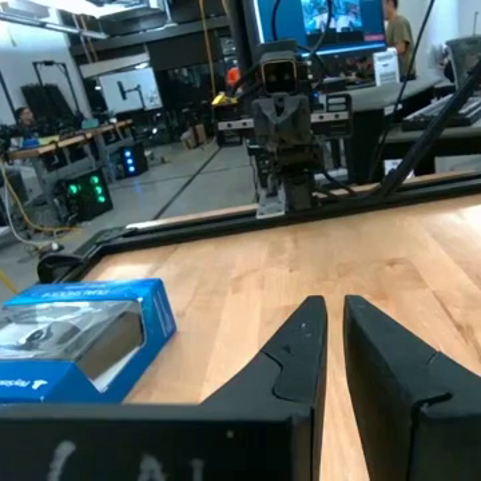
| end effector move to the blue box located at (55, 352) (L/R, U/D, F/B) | 0.206 meters left, then 0.148 meters down, then 0.205 meters forward |
